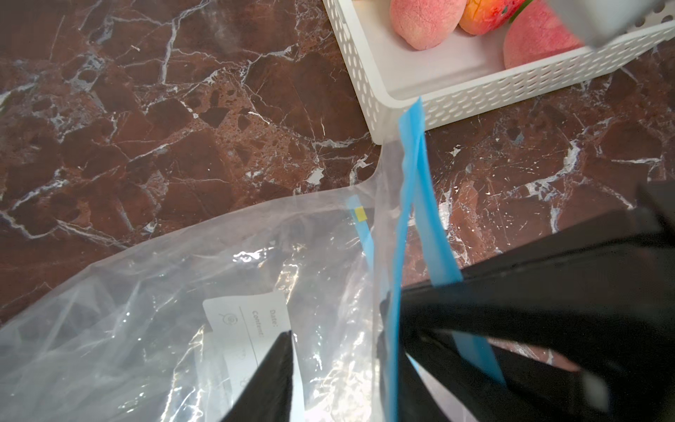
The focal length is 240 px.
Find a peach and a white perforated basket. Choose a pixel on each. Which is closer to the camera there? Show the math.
Peach: at (423, 19), depth ≈ 24.2 cm
White perforated basket: at (425, 74), depth ≈ 28.0 cm
Comparison: 24.2 < 28.0
Closer: peach
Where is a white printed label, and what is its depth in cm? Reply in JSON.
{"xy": [247, 320], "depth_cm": 22.3}
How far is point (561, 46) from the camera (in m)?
0.22
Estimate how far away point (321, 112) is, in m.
0.27
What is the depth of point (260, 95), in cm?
26.9
